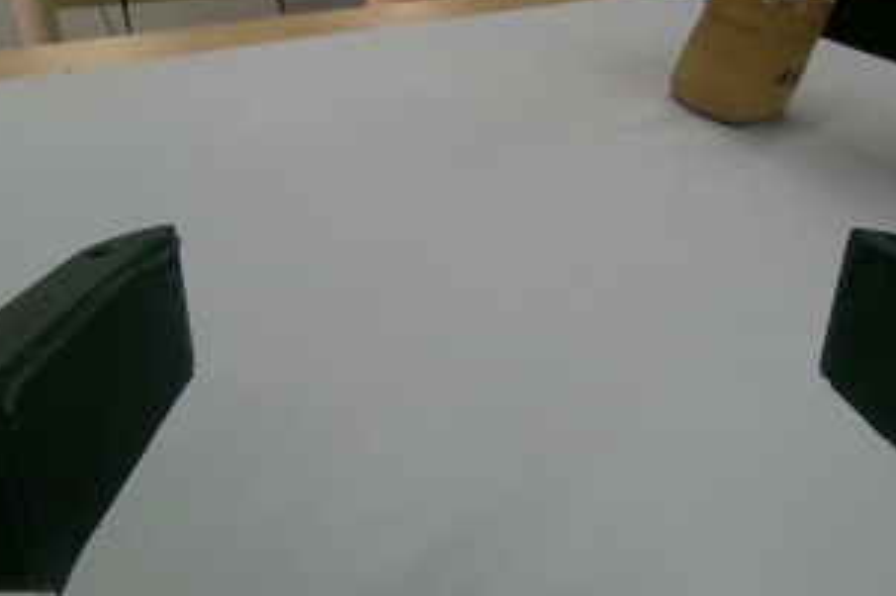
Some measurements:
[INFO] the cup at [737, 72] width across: 7 cm
